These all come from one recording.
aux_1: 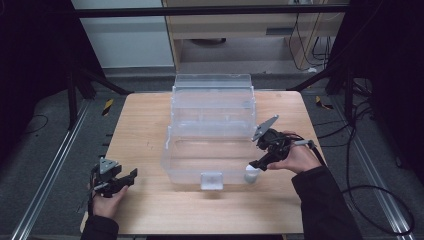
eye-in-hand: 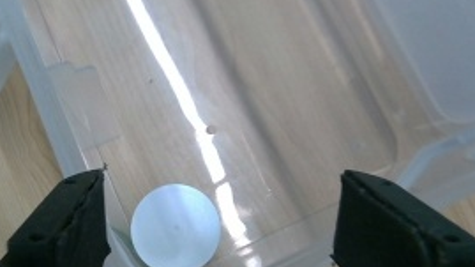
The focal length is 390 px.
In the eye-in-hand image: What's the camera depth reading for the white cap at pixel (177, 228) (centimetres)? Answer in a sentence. That's 21.7cm.
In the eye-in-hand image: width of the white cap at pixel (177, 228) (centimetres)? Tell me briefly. roughly 5.1cm
